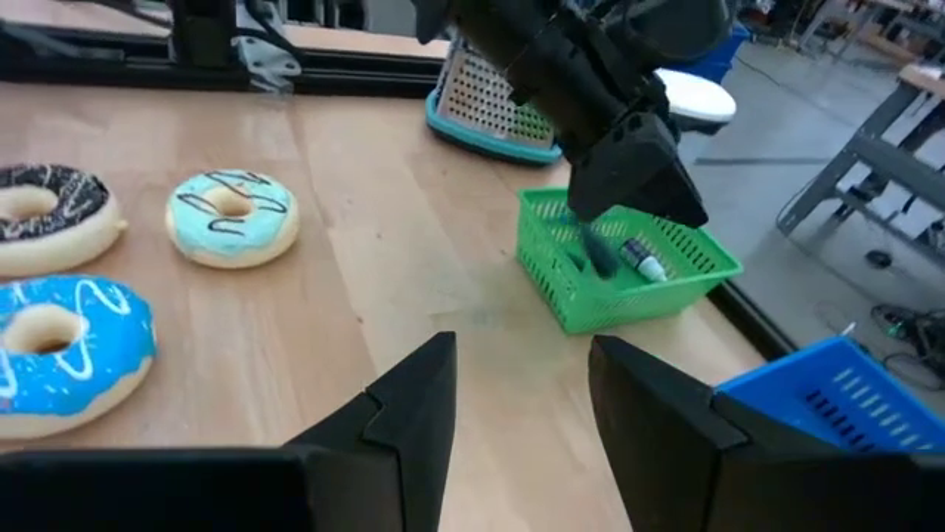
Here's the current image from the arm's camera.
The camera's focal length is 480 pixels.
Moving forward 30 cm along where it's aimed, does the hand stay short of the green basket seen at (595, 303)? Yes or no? no
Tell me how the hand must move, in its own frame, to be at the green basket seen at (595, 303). right 7.0 cm, then down 7.9 cm, then forward 19.5 cm
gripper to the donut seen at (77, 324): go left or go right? left
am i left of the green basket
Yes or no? yes
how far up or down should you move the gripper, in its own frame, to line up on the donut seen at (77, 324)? down 5.0 cm
